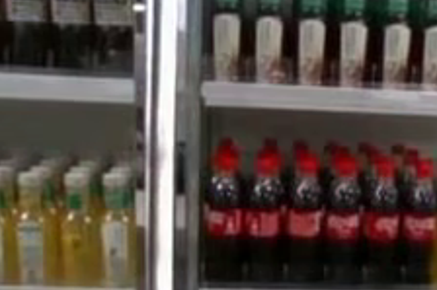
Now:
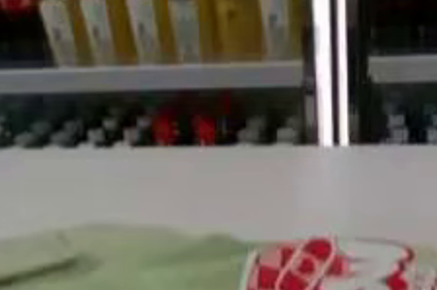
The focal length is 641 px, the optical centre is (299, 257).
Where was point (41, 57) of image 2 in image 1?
out of view
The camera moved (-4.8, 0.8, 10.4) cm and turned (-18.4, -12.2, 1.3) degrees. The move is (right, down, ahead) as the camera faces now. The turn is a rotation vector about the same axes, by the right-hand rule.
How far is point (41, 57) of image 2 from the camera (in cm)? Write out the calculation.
Same point in image 1: out of view, so can't triangulate
Estimated depth ≈ 109.5 cm
